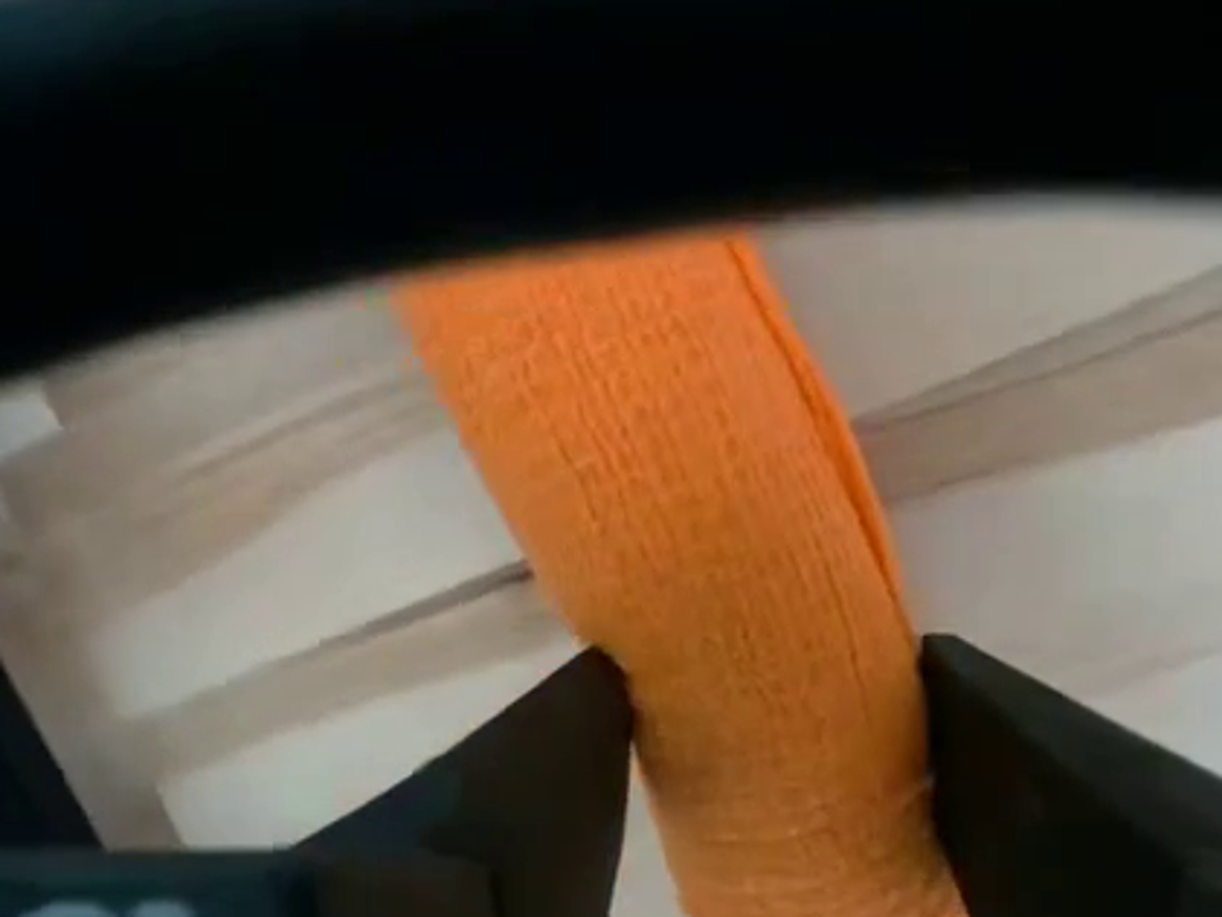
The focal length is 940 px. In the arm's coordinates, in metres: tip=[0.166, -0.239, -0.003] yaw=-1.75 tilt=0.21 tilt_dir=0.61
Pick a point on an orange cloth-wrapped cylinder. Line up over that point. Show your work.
Orange cloth-wrapped cylinder: pixel (692, 567)
Spot straight below the gripper: (785, 679)
Offset right in the picture ≈ -0.009 m
Offset up in the picture ≈ 0.017 m
Picture right, in the arm's axes = (cos(yaw), sin(yaw)) = (cos(-1.75), sin(-1.75)) = (-0.178, -0.984)
Picture up, in the arm's axes = (-sin(yaw), cos(yaw)) = (0.984, -0.178)
Move = offset right × picture right + offset up × picture up = -0.009 × (-0.178, -0.984) + 0.017 × (0.984, -0.178) = (0.018, 0.006) m
New position = tip + move = (0.166, -0.239) + (0.018, 0.006) = (0.184, -0.233) m
Length of the move = √(0.018² + 0.006²) = 0.019 m
Lined up to begin with (within 0.02 m)? 0.019 < 0.02, so yes
